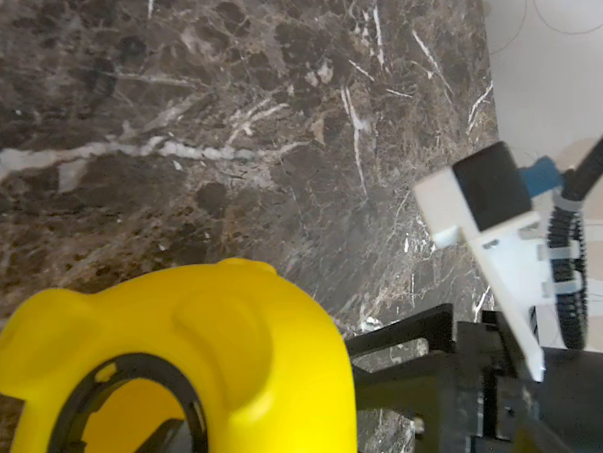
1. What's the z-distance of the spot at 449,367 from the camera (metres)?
about 0.152 m
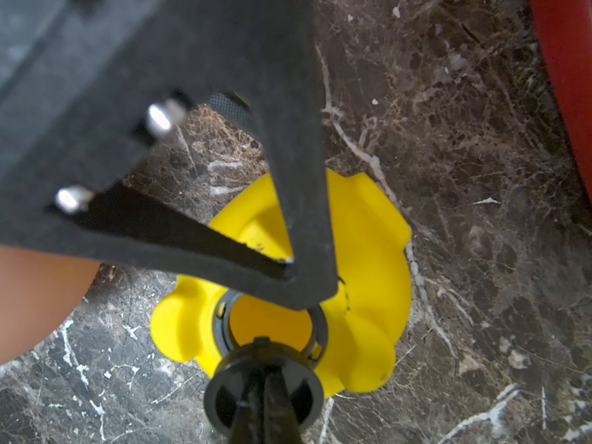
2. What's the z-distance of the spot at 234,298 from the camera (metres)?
about 0.116 m
